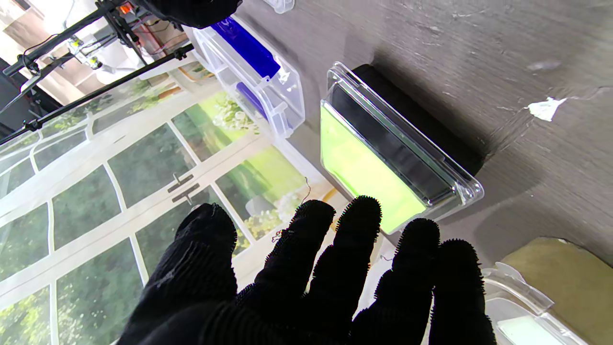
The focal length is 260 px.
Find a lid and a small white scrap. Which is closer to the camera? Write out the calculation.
Lid: at (384, 161), depth ≈ 20.3 cm
Small white scrap: at (541, 109), depth ≈ 13.8 cm
Compare the depths: 13.8 < 20.3
Closer to the camera: small white scrap
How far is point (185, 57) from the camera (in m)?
1.006
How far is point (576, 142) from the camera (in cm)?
13.4
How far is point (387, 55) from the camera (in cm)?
20.5
